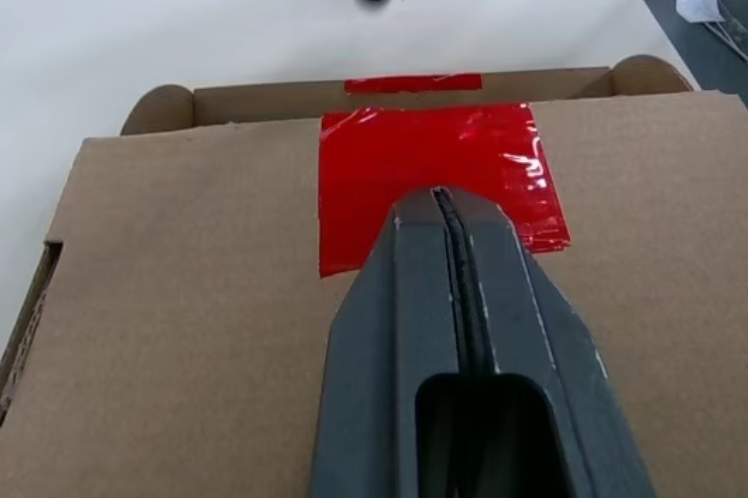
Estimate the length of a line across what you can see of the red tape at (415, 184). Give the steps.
True size: about 4.8 cm
Opposite edges: (318, 195), (550, 170)
Size in pixels = sqrt((550 - 318)^2 + (195 - 170)^2) = 233 px
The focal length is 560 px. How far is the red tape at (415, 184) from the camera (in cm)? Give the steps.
Distance = focal length * true size / size in pixels = 560 * 4.8 / 233 = 11.5 cm
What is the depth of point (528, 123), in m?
0.12
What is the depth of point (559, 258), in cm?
10.2
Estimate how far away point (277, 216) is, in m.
0.11
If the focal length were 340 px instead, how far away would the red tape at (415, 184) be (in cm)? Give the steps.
Distance = focal length * true size / size in pixels = 340 * 4.8 / 233 = 7.0 cm
